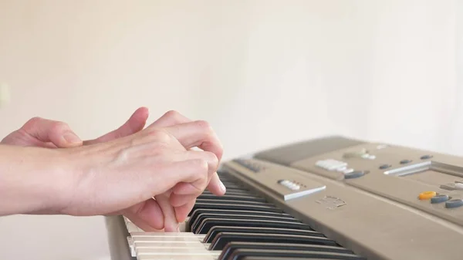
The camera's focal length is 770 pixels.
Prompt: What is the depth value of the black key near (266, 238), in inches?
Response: About 20.9 in.

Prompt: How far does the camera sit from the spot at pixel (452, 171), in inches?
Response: 26.0 in from the camera.

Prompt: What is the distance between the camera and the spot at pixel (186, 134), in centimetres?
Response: It's 58.6 cm away.

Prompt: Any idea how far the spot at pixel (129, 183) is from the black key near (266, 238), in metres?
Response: Around 0.102 m, point to point.

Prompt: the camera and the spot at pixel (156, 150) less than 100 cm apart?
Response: yes

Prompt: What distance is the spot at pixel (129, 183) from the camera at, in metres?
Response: Estimated at 0.513 m.

